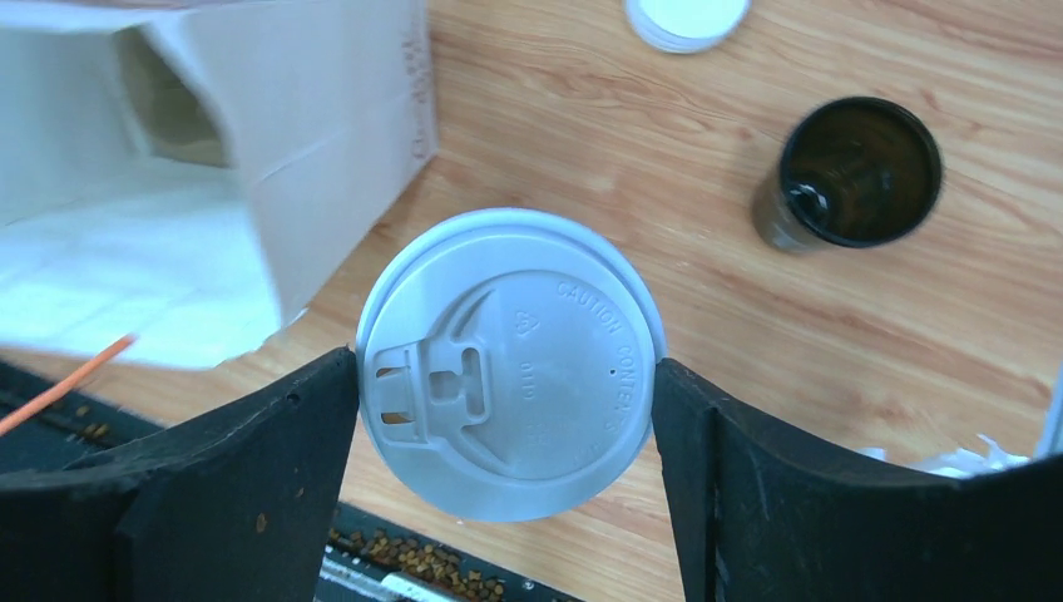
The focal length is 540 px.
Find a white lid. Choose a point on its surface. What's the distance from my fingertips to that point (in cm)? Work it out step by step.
Where the fingertips would meet: pixel (504, 363), depth ~ 14.9 cm
White lid: pixel (510, 331), depth ~ 14.2 cm
Ahead = object depth - fingertip depth = 14.2 - 14.9 = -0.7 cm
Right of the fingertips ~ 0.2 cm
Down from the fingertips ~ -0.9 cm
Total distance = sqrt(ahead**2 + right**2 + down**2) = sqrt((-0.7)**2 + 0.2**2 + (-0.9)**2) = 1.2 cm
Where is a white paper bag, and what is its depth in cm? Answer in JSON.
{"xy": [130, 163], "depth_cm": 38.9}
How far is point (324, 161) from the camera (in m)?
0.25
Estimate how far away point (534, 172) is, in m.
0.42
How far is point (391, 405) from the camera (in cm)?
14.1
